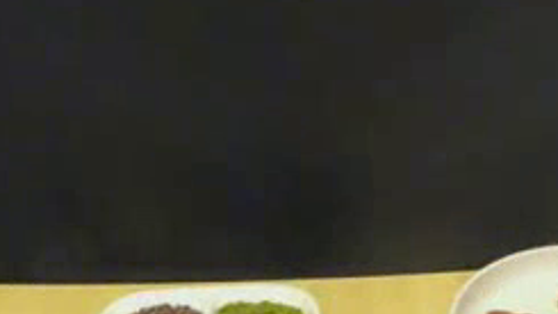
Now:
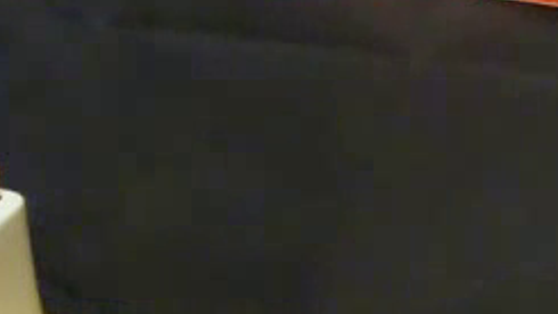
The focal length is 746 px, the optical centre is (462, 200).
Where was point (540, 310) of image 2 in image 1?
[523, 186]
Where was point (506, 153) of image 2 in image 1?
[453, 0]
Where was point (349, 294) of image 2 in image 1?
[284, 200]
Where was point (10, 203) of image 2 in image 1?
out of view
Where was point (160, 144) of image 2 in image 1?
[29, 49]
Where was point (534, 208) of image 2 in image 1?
[496, 65]
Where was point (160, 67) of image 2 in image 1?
out of view
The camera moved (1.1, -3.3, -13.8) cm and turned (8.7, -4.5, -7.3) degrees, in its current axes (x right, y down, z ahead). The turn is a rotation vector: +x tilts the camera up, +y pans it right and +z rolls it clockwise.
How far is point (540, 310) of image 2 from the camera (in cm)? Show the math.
In image 1: (523, 186)
Lens distortion: too large to triangulate
Estimated depth ≈ 72.8 cm
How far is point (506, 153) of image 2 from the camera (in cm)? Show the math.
In image 1: (453, 0)
Lens distortion: too large to triangulate
Estimated depth ≈ 67.9 cm
